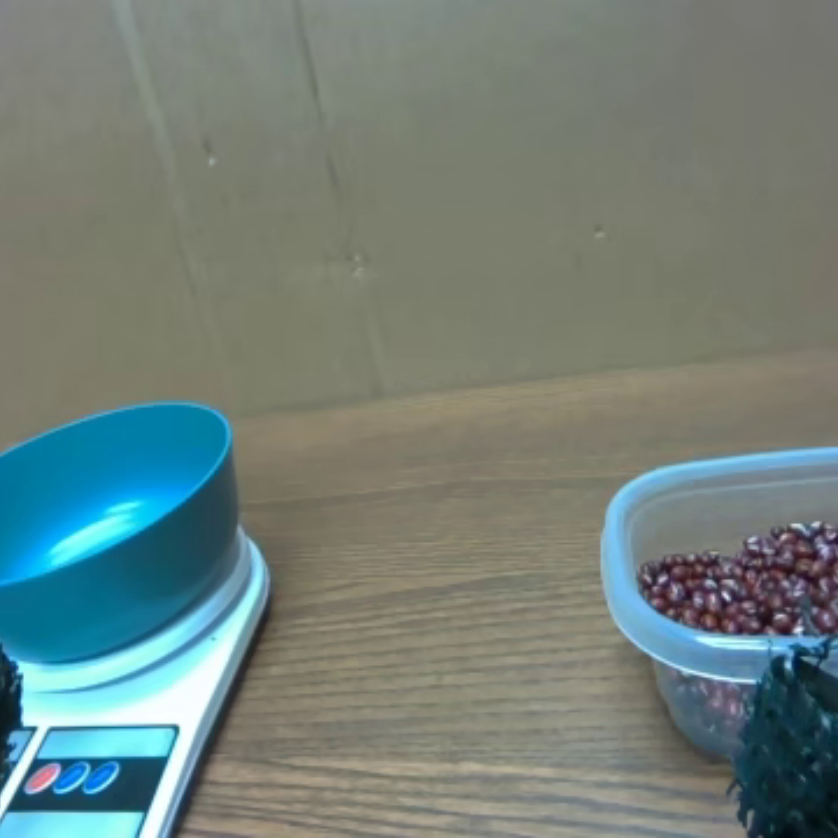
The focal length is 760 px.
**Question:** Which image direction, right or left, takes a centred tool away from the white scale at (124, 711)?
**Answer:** right

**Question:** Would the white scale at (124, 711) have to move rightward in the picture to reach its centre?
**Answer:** yes

